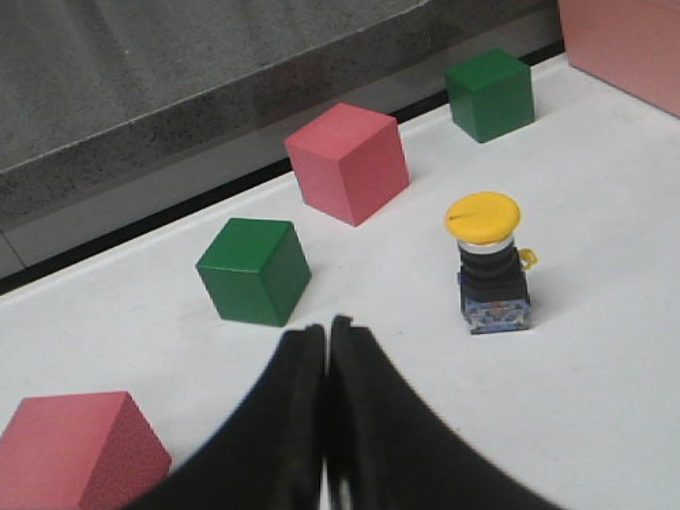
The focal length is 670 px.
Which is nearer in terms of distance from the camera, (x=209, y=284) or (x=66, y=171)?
(x=209, y=284)

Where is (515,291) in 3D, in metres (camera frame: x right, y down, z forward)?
(0.093, 0.019, 0.360)

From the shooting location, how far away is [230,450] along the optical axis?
77 millimetres

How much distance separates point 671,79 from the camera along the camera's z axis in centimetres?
46.7

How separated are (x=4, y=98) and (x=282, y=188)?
27.6 centimetres

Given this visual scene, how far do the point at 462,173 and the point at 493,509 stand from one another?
0.452 m

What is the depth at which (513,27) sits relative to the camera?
56.4cm

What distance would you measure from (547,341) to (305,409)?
30.4 cm

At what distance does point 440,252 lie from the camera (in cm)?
44.3

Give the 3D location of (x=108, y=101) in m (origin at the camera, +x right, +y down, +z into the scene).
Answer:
(-0.186, -0.123, 0.528)

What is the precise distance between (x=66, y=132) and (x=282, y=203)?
17.3 cm

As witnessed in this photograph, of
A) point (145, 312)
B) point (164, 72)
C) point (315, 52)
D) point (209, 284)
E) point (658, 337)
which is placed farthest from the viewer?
point (164, 72)

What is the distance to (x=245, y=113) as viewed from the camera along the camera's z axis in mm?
520

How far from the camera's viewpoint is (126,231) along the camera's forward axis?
1.812ft

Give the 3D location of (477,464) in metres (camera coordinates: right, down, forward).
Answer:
(0.015, 0.022, 0.074)

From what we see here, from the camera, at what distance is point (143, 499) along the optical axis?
0.066 m

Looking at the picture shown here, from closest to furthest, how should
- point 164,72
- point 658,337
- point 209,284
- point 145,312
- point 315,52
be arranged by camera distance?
point 658,337 → point 209,284 → point 145,312 → point 315,52 → point 164,72

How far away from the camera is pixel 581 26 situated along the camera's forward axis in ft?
1.751

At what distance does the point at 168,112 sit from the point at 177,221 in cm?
9.7

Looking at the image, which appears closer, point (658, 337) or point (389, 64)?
point (658, 337)

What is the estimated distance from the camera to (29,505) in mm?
296

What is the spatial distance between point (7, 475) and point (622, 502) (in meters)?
0.273

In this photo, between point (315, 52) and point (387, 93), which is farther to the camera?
point (387, 93)
